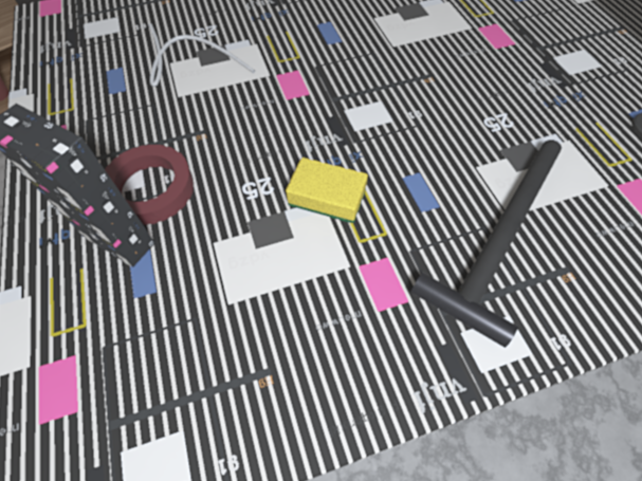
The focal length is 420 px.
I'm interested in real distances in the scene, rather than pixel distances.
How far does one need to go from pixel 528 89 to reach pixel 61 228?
2.262 feet

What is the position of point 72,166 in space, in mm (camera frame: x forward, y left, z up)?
(367, 216, 64)

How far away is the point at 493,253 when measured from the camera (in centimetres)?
47.9

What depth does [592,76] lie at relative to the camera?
26.10 inches

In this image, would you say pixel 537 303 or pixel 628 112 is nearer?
pixel 537 303

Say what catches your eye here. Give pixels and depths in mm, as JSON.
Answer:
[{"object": "box", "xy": [70, 181], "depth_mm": 372}, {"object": "hammer", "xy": [491, 259], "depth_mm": 475}, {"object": "sponge", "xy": [327, 189], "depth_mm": 517}]

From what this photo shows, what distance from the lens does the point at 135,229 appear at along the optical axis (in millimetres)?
477

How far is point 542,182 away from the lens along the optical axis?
534 mm

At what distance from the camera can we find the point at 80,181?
15.03 inches

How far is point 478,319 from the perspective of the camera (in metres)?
0.441

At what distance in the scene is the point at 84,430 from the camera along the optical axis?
0.414 m

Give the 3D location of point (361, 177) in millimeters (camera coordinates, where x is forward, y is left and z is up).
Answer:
(527, -50, 79)

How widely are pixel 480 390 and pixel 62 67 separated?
774 mm

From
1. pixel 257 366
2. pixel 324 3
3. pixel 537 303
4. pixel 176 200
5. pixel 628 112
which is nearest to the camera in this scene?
pixel 257 366

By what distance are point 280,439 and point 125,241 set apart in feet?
0.878

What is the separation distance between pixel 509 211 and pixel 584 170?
0.152 meters

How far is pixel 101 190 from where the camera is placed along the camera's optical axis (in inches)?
16.02

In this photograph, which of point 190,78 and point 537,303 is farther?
point 190,78
